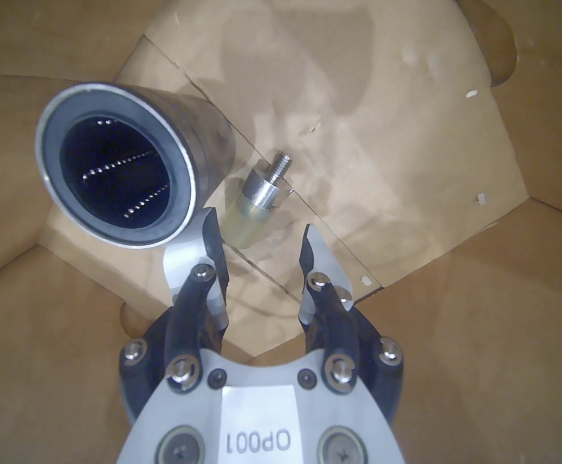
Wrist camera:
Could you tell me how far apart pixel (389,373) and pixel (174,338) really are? ~7.2 centimetres
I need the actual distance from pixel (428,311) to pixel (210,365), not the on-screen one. Best guess: 20.4 centimetres.
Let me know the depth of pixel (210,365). It's about 6.5 centimetres away.
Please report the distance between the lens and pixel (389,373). 7.0 centimetres or so.
